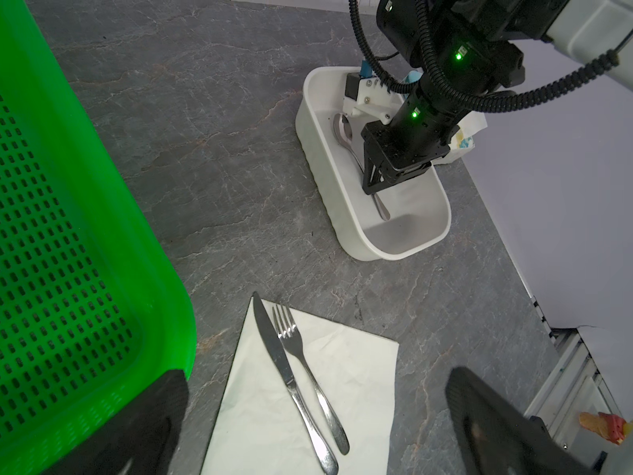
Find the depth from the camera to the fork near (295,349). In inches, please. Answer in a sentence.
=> The range from the camera to the fork near (295,349) is 11.5 inches.
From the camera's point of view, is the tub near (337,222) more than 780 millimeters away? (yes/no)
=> No.
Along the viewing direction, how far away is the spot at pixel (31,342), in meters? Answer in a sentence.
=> The depth of the spot at pixel (31,342) is 0.205 meters.
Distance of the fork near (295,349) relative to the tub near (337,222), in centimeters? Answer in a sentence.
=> A string stretched from the tub near (337,222) to the fork near (295,349) would measure 14.7 centimeters.
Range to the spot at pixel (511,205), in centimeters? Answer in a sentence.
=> The z-distance from the camera to the spot at pixel (511,205) is 53.6 centimeters.
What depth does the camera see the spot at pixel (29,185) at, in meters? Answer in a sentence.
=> Along the camera's viewing axis, the spot at pixel (29,185) is 0.229 meters out.
